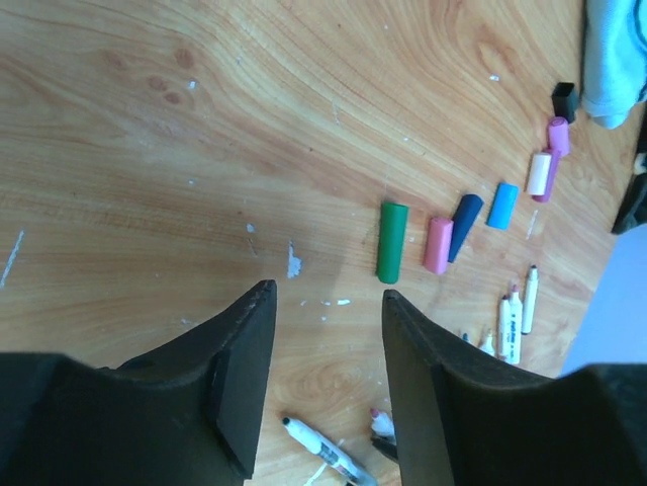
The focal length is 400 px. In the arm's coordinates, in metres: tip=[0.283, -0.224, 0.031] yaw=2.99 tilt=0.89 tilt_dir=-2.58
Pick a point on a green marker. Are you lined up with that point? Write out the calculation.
Green marker: pixel (394, 213)
Spot straight below the gripper: (290, 276)
Error right in the picture ≈ 0.054 m
Error up in the picture ≈ 0.020 m
Picture right, in the arm's axes = (cos(yaw), sin(yaw)) = (cos(2.99), sin(2.99)) = (-0.989, 0.151)
Picture up, in the arm's axes = (-sin(yaw), cos(yaw)) = (-0.151, -0.989)
Move = error right · picture right + error up · picture up = 0.054 · (-0.989, 0.151) + 0.020 · (-0.151, -0.989) = (-0.056, -0.012) m
New position = tip + move = (0.283, -0.224) + (-0.056, -0.012) = (0.227, -0.236) m
Length of the move = √((-0.056)² + (-0.012)²) = 0.057 m
Lined up (within 0.02 m)? 0.057 ≥ 0.02, so no
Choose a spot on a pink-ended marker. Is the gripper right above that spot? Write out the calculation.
Pink-ended marker: pixel (439, 237)
Spot straight below the gripper: (290, 276)
Error right in the picture ≈ 0.095 m
Error up in the picture ≈ 0.000 m
Picture right, in the arm's axes = (cos(yaw), sin(yaw)) = (cos(2.99), sin(2.99)) = (-0.989, 0.151)
Picture up, in the arm's axes = (-sin(yaw), cos(yaw)) = (-0.151, -0.989)
Move = error right · picture right + error up · picture up = 0.095 · (-0.989, 0.151) + 0.000 · (-0.151, -0.989) = (-0.094, 0.014) m
New position = tip + move = (0.283, -0.224) + (-0.094, 0.014) = (0.189, -0.210) m
Length of the move = √((-0.094)² + 0.014²) = 0.095 m
Lined up (within 0.02 m)? 0.095 ≥ 0.02, so no
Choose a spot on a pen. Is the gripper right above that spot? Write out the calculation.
Pen: pixel (533, 275)
Spot straight below the gripper: (290, 276)
Error right in the picture ≈ 0.272 m
Error up in the picture ≈ -0.075 m
Picture right, in the arm's axes = (cos(yaw), sin(yaw)) = (cos(2.99), sin(2.99)) = (-0.989, 0.151)
Picture up, in the arm's axes = (-sin(yaw), cos(yaw)) = (-0.151, -0.989)
Move = error right · picture right + error up · picture up = 0.272 · (-0.989, 0.151) + (-0.075) · (-0.151, -0.989) = (-0.258, 0.115) m
New position = tip + move = (0.283, -0.224) + (-0.258, 0.115) = (0.025, -0.109) m
Length of the move = √((-0.258)² + 0.115²) = 0.282 m
Lined up (within 0.02 m)? 0.282 ≥ 0.02, so no
